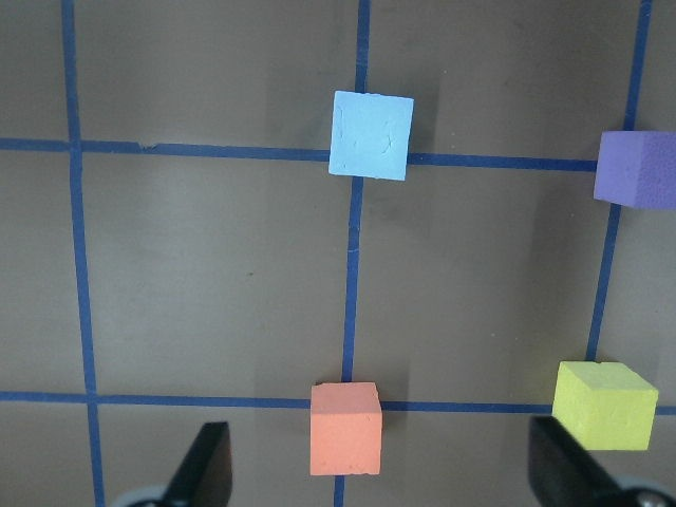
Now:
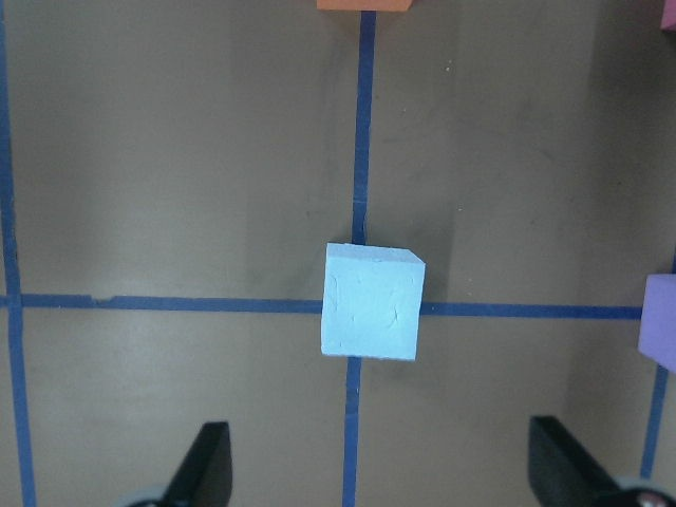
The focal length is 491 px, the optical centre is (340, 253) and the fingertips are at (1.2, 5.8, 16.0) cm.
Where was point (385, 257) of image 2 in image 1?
[381, 95]
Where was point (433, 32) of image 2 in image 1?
out of view
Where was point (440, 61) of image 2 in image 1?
out of view
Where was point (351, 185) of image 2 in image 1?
[354, 49]
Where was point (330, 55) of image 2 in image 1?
out of view
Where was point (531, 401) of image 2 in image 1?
[504, 241]
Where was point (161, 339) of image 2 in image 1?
[196, 182]
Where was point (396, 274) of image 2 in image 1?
[390, 107]
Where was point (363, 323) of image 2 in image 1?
[363, 148]
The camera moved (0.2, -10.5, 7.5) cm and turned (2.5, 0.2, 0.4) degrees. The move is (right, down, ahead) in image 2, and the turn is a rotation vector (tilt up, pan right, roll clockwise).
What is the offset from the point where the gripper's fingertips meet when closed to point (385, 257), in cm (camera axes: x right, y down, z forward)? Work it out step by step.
In image 1: (381, 95)
Lens distortion: small
Without the rotation = (381, 95) rotated by (-2.5, -0.2, -0.4) degrees = (378, 118)
Shift in y = 118 - 257 = -139 px
Pixels from centre = 118 - 253 = -135 px
Depth = (focal length * move down - pixels from centre * move ahead) / shift = (491 * (-10.5) - (-135) * 7.5) / (-139) = (-5155.5 - (-1012.5)) / (-139) = -4143 / (-139) = 29.8 cm
Right of the camera = (x - centre x) * depth / focal length = (385 - 340) * 29.8 / 491 = 2.7 cm
Down from the camera = (y - centre y) * depth / focal length = (257 - 253) * 29.8 / 491 = 0.2 cm
From the fingertips = (right, down, depth) - fingertips = (2.7, 0.2, 29.8) - (1.2, 5.8, 16.0) = (1.5, -5.6, 13.8) cm
Between the fingers? no
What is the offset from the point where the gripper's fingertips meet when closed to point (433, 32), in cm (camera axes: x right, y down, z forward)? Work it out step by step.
In image 1: out of view, so can't triangulate
Depth by eye ≈ 32.4 cm
Right of the camera = (x - centre x) * depth / focal length = (433 - 340) * 32.4 / 491 = 6.1 cm
Down from the camera = (y - centre y) * depth / focal length = (32 - 253) * 32.4 / 491 = -14.6 cm
From the fingertips = (right, down, depth) - fingertips = (6.1, -14.6, 32.4) - (1.2, 5.8, 16.0) = (4.9, -20.4, 16.4) cm
Between the fingers? no
